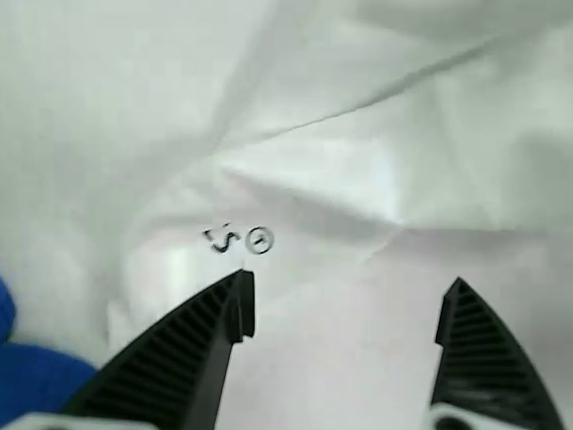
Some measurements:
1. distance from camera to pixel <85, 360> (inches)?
9.2 inches
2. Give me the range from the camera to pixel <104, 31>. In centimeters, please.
18.3 centimeters
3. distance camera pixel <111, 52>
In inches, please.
7.3 inches
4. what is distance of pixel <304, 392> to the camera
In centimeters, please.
23.8 centimeters
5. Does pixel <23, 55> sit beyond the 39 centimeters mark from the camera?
no
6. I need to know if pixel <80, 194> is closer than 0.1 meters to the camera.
no
